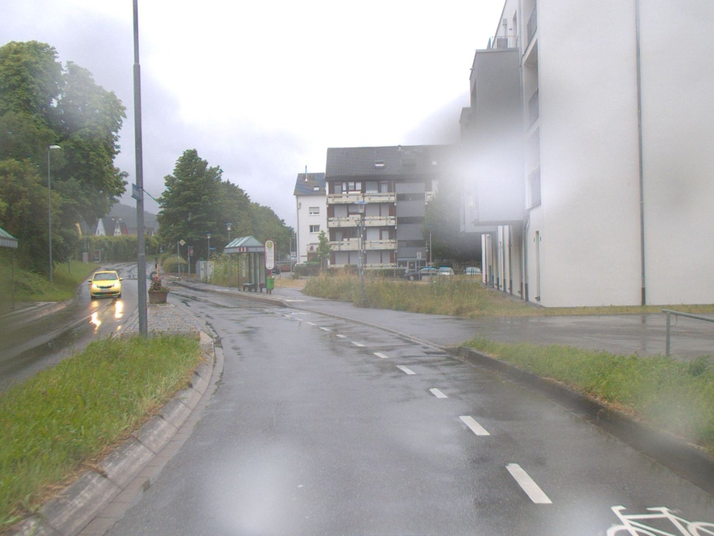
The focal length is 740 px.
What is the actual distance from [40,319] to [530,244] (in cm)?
1876

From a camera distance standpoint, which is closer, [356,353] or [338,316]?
[356,353]

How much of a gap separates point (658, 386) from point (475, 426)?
7.01 feet

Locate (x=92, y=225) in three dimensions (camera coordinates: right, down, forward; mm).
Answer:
(-19972, -3033, 56574)

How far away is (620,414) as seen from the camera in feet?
23.9

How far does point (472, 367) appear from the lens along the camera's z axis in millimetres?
11366

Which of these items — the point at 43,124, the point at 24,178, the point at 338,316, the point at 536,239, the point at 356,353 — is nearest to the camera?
the point at 356,353

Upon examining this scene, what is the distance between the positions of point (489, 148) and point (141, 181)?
20.8 meters

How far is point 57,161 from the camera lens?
150ft

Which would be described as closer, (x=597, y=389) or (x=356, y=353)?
(x=597, y=389)

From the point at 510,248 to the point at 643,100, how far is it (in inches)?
454

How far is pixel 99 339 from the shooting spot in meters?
12.2

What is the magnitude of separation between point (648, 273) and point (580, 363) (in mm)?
16996

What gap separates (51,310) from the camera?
30562mm

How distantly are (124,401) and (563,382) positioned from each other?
5.03 m

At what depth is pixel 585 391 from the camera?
820 cm

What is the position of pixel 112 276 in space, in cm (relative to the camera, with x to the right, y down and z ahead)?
(-1449, 47, 4442)

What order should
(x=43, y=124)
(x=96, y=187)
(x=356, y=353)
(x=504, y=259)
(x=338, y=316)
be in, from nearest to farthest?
(x=356, y=353), (x=338, y=316), (x=504, y=259), (x=43, y=124), (x=96, y=187)

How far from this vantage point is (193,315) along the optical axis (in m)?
25.9

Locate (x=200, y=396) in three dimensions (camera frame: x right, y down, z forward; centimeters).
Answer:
(-189, 148, 902)

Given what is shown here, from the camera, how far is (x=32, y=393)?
7.13m

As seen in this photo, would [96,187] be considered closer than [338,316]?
No

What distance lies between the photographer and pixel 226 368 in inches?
477
